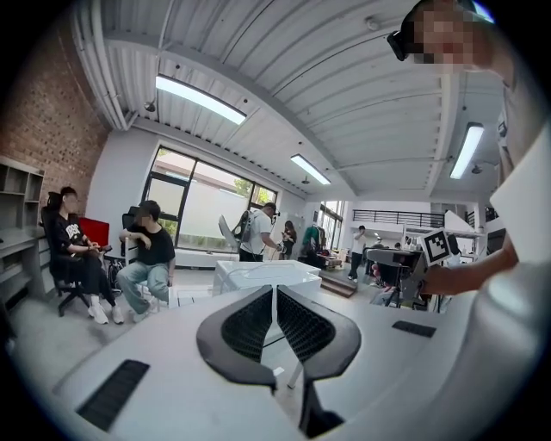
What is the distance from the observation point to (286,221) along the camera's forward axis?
3636 mm

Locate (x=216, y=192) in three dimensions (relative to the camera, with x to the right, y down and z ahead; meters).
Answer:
(-1.526, -0.786, 3.189)

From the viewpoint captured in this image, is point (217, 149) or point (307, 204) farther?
point (307, 204)

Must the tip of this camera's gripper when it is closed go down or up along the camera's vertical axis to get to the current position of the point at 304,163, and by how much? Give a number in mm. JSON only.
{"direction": "up", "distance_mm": 1117}

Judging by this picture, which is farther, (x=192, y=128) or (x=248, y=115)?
(x=192, y=128)

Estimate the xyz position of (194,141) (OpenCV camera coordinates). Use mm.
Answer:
(-1776, -1780, 2327)

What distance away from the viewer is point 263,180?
3744mm

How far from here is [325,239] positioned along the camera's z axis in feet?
17.102

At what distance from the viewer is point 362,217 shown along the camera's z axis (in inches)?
192.82

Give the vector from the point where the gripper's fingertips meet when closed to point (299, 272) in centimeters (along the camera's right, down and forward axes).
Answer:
(12.5, 22.5, 58.2)

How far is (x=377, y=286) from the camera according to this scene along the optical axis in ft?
9.798

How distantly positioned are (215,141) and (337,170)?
273.0 centimetres

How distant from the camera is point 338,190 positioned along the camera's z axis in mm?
3936

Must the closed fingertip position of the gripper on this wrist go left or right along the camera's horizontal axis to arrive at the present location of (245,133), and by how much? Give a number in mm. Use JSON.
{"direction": "left", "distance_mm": 559}

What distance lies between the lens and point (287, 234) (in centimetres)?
353.4

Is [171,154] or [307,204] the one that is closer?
[171,154]

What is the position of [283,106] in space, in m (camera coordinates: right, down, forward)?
(0.116, -1.580, 1.424)

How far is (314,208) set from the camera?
5.243 metres

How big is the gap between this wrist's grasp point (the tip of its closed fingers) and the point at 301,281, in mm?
524

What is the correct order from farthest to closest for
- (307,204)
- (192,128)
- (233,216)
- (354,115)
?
1. (307,204)
2. (233,216)
3. (192,128)
4. (354,115)

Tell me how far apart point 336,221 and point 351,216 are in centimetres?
73.8

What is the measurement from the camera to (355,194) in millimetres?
3321

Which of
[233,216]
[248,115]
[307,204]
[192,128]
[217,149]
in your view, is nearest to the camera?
[248,115]

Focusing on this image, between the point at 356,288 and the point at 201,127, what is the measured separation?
546.8 centimetres

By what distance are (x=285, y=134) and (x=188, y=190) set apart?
2.470 m

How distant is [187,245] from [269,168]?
291.7 cm

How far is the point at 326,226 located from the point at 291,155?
3587 mm
